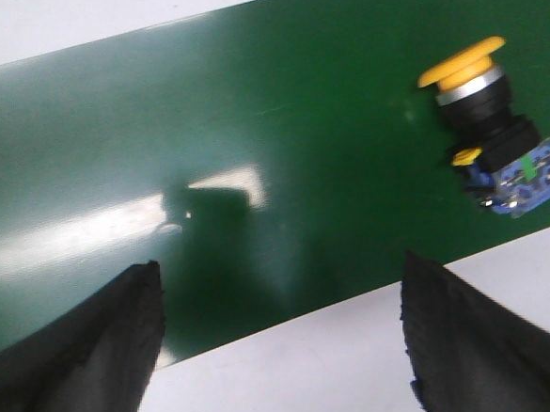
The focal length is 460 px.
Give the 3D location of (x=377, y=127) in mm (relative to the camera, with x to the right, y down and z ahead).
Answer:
(52, -40, 233)

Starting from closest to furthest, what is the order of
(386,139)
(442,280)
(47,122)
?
(442,280), (47,122), (386,139)

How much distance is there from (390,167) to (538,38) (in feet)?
0.340

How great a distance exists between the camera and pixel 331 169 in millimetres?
230

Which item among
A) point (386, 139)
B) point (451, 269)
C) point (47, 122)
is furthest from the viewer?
point (451, 269)

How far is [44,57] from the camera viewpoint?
21.5 centimetres

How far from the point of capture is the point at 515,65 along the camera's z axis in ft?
0.778

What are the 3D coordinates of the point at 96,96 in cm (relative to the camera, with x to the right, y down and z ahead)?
(-8.3, -5.1, 21.5)

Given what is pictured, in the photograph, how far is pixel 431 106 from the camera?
23.5cm

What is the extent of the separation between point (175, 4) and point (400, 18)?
11.8 cm

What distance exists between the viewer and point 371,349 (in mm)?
270

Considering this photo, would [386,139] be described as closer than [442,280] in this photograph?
No

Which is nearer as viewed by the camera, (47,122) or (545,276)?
(47,122)

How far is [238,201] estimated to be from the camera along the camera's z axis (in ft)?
0.742

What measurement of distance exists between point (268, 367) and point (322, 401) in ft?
0.121

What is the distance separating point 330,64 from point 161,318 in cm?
15.7

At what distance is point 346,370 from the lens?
0.883ft

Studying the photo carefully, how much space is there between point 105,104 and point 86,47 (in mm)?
29

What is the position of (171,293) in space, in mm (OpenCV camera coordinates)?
(-49, 41, 221)

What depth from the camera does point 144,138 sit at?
21.8cm

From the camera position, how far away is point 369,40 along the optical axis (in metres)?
0.231

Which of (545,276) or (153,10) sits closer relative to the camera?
(153,10)

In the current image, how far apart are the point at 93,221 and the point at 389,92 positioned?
0.158 metres
